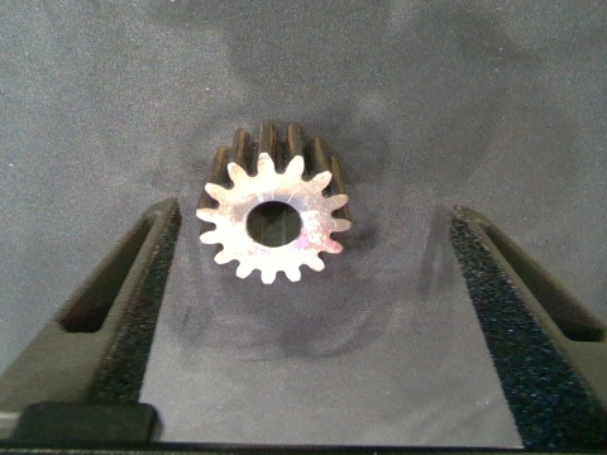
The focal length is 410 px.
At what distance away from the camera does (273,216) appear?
11.8 cm

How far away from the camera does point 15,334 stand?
161 millimetres

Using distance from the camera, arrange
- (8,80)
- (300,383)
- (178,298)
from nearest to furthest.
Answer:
1. (8,80)
2. (178,298)
3. (300,383)

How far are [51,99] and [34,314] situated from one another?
90 millimetres

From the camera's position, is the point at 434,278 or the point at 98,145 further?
the point at 434,278

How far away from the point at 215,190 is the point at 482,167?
0.09 meters

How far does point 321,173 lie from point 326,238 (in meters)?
0.02

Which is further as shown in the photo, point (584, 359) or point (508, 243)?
point (508, 243)

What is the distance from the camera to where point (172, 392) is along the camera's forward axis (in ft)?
0.62

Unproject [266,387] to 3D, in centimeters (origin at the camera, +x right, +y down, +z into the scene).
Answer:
(-1.7, 7.4, 18.9)

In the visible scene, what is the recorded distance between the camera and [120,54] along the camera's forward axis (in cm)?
10.6

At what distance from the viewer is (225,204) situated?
104 millimetres

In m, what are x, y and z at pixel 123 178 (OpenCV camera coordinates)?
(-0.057, -0.015, 0.126)

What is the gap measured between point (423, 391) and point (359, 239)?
9.6 centimetres

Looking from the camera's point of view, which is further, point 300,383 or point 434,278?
point 300,383

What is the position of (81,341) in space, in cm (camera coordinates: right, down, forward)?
(-4.0, 2.1, 7.1)

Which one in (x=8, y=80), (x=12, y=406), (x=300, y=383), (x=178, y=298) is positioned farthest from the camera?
(x=300, y=383)

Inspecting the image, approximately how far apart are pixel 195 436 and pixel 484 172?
0.19 meters

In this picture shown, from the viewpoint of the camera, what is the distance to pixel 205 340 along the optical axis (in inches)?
6.68

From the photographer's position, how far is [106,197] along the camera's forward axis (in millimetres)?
129

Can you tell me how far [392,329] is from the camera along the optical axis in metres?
0.17

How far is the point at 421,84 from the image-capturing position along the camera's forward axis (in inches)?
4.62

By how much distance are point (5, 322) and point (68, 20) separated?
0.12 metres
